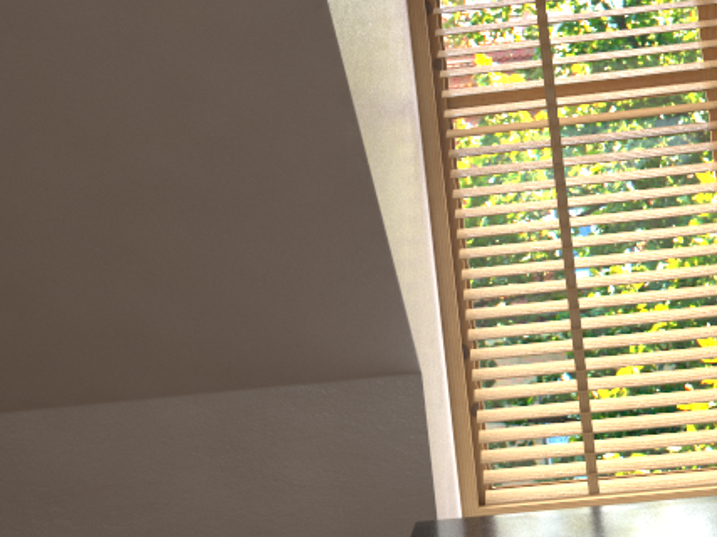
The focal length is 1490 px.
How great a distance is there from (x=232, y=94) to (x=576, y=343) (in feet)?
4.74

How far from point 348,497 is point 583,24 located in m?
1.32

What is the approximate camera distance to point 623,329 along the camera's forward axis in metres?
3.66

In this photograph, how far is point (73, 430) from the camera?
3.15 meters

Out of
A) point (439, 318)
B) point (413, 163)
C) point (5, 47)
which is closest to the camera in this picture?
point (5, 47)

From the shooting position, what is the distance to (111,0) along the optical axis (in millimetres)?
2207

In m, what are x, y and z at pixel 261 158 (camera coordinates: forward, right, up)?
(2.50, -0.16, 0.19)

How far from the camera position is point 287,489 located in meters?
3.10

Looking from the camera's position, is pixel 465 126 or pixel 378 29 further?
pixel 465 126

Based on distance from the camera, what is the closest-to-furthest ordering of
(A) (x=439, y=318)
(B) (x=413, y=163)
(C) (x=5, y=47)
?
(C) (x=5, y=47)
(B) (x=413, y=163)
(A) (x=439, y=318)

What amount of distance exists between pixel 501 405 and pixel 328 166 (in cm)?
135

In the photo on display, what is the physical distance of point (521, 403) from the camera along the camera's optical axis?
3.70m

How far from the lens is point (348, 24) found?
7.96 ft

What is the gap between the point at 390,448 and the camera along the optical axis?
307cm

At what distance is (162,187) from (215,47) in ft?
1.18

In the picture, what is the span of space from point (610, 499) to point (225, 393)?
1.06m

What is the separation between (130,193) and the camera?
258cm

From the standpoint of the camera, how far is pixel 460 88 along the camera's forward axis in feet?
12.0

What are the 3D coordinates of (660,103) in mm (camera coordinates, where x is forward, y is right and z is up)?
(3607, 742, 405)

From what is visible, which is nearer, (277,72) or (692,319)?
(277,72)

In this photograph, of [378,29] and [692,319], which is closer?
[378,29]

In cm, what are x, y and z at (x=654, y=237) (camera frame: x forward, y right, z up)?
(351, 70, 7)

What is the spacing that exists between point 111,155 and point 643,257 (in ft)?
4.94
